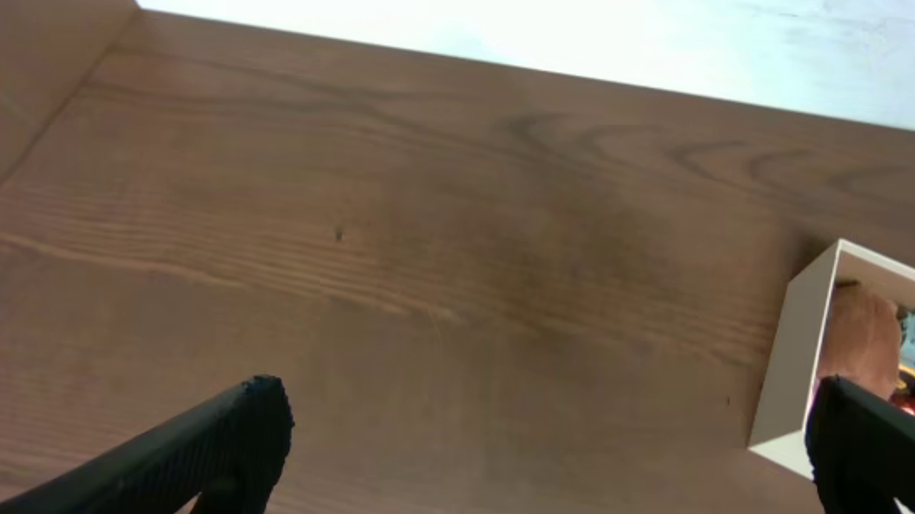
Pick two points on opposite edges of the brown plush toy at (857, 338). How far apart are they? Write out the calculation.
Physical span: about 6.5 cm
Opposite edges: (824, 332), (898, 347)
Apparent span = sqrt((898 - 824)^2 + (347 - 332)^2) = 76 px
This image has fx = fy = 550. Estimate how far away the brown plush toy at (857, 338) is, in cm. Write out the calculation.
Distance = focal length * physical span / apparent span = 550 * 6.5 / 76 = 47.0 cm
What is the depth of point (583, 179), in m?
0.637
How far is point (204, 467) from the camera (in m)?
0.075
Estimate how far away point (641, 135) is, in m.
0.677
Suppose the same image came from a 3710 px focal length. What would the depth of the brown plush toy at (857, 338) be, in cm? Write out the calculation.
Distance = focal length * physical span / apparent span = 3710 * 6.5 / 76 = 317.3 cm
